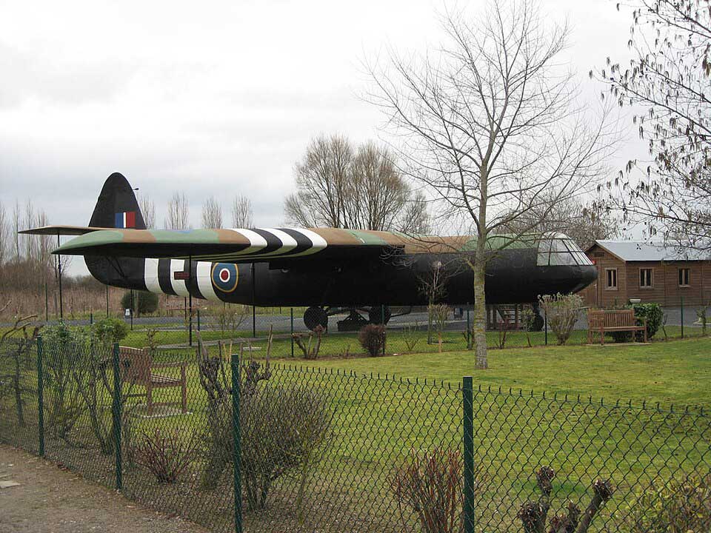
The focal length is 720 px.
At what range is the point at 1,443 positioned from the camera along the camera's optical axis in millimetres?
9867

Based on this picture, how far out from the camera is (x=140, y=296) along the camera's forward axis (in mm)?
47094

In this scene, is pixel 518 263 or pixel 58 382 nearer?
pixel 58 382

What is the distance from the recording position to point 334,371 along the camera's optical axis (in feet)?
51.0

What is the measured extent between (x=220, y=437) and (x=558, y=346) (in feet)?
53.3

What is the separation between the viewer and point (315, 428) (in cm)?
586

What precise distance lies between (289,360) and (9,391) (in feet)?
29.9

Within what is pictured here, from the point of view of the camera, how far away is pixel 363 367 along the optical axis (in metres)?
17.1

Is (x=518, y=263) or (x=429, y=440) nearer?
(x=429, y=440)

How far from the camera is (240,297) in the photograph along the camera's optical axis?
27953 millimetres

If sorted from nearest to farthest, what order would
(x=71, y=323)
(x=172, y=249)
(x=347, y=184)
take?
(x=172, y=249), (x=71, y=323), (x=347, y=184)

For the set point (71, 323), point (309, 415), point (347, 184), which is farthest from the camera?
point (347, 184)

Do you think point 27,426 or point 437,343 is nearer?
point 27,426

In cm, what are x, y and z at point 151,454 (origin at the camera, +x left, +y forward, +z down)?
(200, 709, 184)

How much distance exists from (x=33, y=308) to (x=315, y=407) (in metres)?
44.0

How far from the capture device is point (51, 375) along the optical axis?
8.89 meters

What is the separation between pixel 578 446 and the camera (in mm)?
8320

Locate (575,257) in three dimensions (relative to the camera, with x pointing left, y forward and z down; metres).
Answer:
(-7.34, 24.14, -0.31)

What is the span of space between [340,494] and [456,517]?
1762 millimetres

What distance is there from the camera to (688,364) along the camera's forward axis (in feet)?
52.8

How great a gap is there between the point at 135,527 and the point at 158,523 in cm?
20

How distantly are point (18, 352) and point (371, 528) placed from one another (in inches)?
256

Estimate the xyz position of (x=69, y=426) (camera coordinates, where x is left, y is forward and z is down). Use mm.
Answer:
(3464, 8758, 1945)
